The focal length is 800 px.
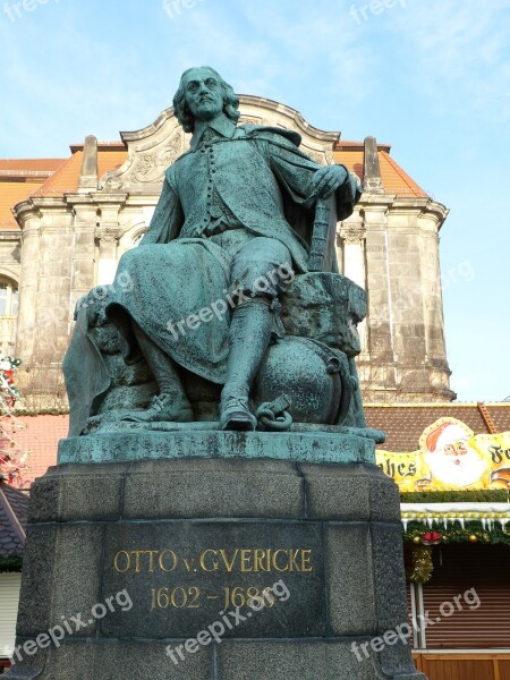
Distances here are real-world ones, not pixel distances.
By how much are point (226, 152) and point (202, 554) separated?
126 inches

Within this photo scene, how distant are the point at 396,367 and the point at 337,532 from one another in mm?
26919

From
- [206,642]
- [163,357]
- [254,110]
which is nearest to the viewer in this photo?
[206,642]

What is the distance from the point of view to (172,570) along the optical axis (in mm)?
4355

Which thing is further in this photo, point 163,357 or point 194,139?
point 194,139

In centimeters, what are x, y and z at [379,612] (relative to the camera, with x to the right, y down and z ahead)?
(70, 153, 450)

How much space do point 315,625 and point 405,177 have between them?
33.8 m

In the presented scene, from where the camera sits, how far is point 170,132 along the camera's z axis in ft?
110

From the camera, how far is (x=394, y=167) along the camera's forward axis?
3722 centimetres

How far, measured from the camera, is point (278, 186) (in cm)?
628

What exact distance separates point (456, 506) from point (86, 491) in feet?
33.4

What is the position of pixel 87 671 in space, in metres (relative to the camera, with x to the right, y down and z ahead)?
(-0.88, 1.75, 4.23)

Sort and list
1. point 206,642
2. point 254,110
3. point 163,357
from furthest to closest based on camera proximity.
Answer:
point 254,110, point 163,357, point 206,642

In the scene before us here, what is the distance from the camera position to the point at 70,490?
15.1ft

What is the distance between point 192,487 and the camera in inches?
176

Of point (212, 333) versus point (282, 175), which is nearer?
point (212, 333)

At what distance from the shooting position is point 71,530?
454 centimetres

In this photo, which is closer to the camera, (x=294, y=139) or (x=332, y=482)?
(x=332, y=482)

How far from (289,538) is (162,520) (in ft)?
2.33

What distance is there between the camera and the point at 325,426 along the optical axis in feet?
16.9

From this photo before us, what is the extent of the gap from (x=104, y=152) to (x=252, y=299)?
33.7 metres

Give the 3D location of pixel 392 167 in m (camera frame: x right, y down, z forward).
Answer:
(6.38, -8.00, 37.16)

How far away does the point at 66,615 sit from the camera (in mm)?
4422
